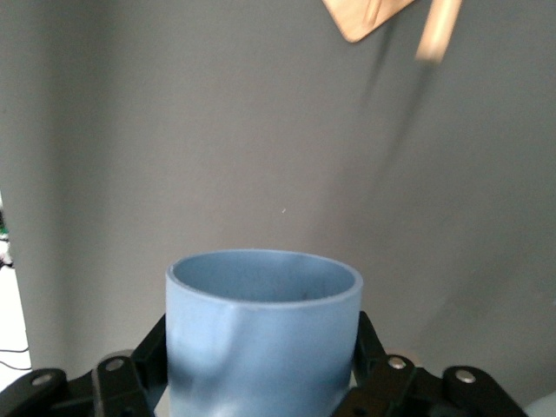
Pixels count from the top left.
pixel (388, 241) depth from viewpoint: 0.575 metres
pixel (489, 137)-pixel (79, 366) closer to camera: pixel (489, 137)
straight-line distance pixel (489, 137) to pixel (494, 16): 0.152 metres
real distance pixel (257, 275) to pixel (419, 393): 0.097 metres
